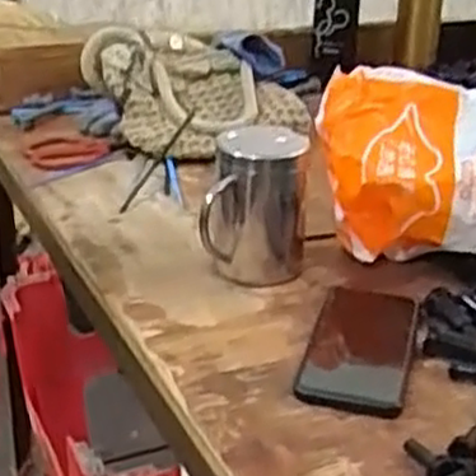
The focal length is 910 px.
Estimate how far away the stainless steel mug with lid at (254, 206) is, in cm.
77.4
